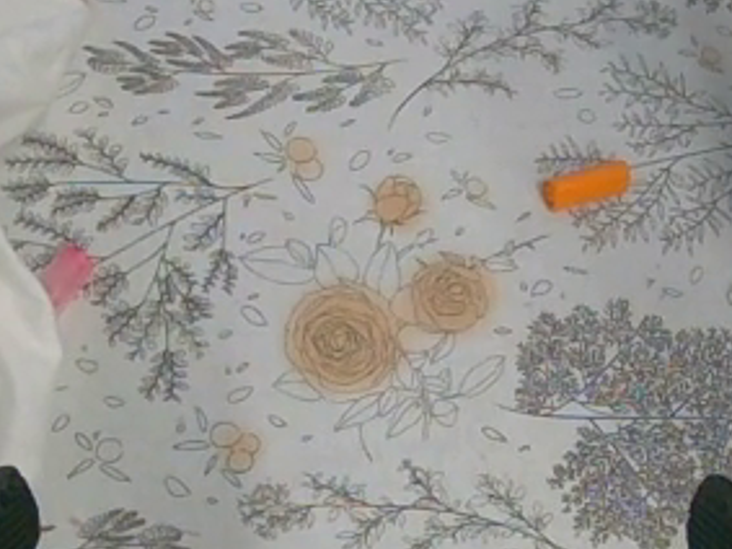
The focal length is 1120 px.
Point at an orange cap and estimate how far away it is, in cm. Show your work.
Location: (588, 185)
Opposite edges: (544, 200), (630, 174)
Span in pixels = √((630 − 544)² + (200 − 174)²) = 90 px
Real span ≈ 3.4 cm
Distance = focal length × real span ÷ span in pixels = 1120 × 3.4 ÷ 90 = 42.3 cm
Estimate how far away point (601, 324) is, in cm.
39.3
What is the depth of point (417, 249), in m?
0.391
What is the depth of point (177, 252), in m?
0.377
